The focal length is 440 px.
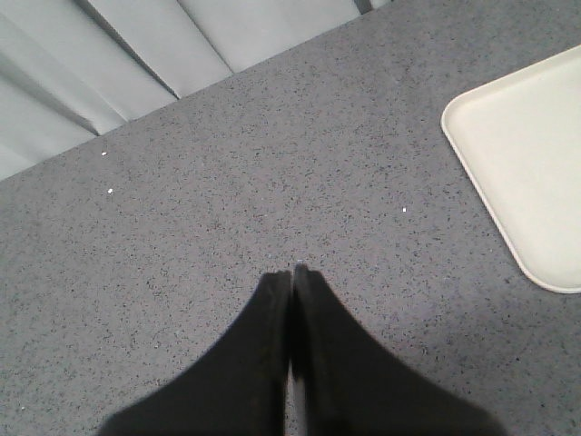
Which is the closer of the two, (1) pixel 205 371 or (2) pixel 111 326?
(1) pixel 205 371

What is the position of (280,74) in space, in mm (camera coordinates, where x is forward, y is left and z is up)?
(594, 15, 165)

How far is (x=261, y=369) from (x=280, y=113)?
1.650ft

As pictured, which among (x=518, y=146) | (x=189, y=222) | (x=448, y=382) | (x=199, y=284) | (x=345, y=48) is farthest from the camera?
(x=345, y=48)

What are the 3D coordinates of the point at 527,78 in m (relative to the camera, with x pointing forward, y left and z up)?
(0.445, -0.234, 0.118)

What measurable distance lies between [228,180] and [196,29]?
19.9cm

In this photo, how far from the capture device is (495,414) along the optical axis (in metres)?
0.327

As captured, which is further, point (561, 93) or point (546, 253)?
point (561, 93)

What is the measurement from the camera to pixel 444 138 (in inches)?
17.80

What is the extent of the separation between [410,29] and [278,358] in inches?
21.30

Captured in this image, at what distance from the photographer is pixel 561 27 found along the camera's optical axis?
0.465 metres

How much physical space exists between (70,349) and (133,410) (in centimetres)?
50.5

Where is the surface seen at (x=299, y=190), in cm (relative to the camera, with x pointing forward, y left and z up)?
(48.8, -0.9, 0.8)

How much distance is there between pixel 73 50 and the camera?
55.2 cm

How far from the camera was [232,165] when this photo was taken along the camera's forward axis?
543 mm

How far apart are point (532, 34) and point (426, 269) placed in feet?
0.935

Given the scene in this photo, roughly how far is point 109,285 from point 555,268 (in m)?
0.453

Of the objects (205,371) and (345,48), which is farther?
(345,48)

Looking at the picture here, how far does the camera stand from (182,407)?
0.062 meters

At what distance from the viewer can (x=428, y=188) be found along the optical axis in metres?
0.431

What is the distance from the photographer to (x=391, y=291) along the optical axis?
394 mm

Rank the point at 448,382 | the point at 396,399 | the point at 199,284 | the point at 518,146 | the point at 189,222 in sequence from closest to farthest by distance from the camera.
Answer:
the point at 396,399 → the point at 448,382 → the point at 518,146 → the point at 199,284 → the point at 189,222

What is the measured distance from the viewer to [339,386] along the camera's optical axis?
0.067 meters
